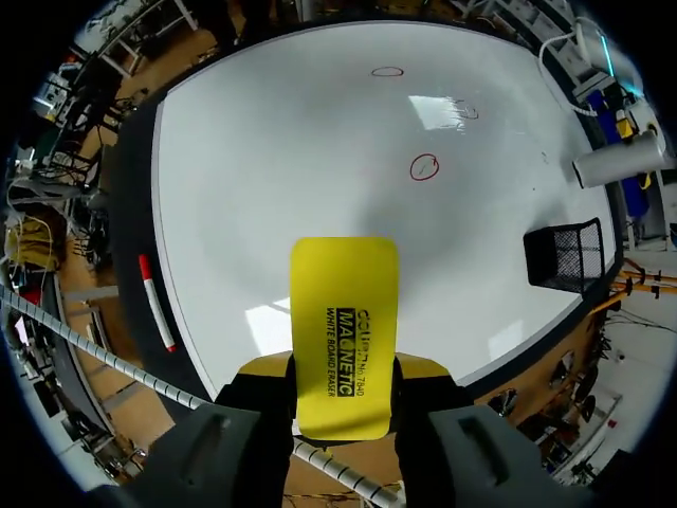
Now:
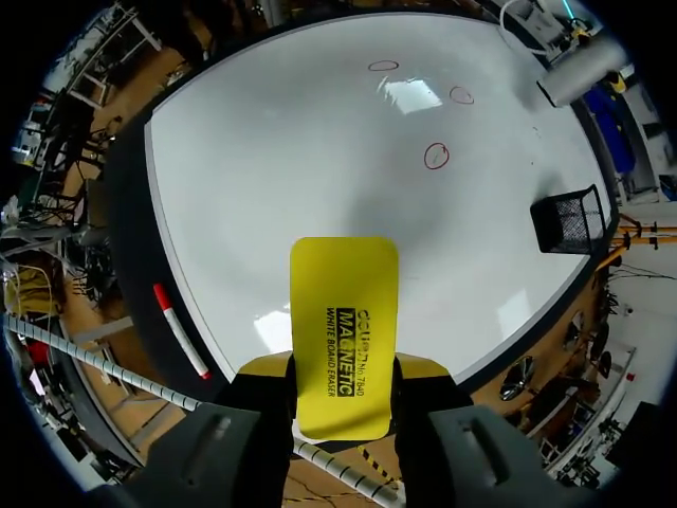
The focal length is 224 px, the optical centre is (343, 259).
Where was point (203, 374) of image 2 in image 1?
[169, 346]
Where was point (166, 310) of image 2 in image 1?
[147, 281]
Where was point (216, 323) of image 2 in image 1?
[187, 301]
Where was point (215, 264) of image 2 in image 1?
[194, 245]
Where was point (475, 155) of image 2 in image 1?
[471, 172]
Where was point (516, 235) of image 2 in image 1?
[505, 263]
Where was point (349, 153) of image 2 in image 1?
[335, 156]
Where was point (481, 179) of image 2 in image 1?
[474, 198]
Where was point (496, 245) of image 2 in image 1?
[480, 270]
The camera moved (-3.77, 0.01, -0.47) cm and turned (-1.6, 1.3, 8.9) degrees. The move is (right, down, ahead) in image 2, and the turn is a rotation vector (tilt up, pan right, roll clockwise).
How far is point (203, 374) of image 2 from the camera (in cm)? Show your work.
Match in image 1: (169, 346)
Lens distortion: too large to triangulate
Depth by eye ≈ 22.5 cm
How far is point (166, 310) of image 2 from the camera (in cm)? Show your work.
Match in image 1: (147, 281)
Lens distortion: too large to triangulate
Depth by eye ≈ 22.1 cm
